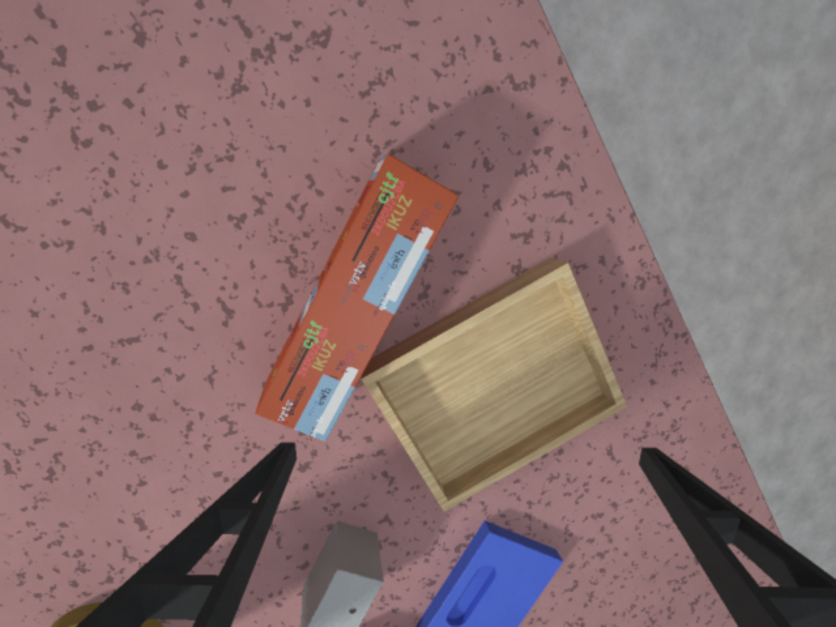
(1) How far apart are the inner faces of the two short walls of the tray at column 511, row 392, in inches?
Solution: 5.8 inches
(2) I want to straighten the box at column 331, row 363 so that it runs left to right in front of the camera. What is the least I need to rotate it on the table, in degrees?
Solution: 61°
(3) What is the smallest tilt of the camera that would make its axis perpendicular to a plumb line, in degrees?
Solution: 72°
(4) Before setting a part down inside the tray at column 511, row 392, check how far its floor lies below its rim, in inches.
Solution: 0.8 inches
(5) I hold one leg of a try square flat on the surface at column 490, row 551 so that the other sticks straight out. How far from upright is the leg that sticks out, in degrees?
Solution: 0°
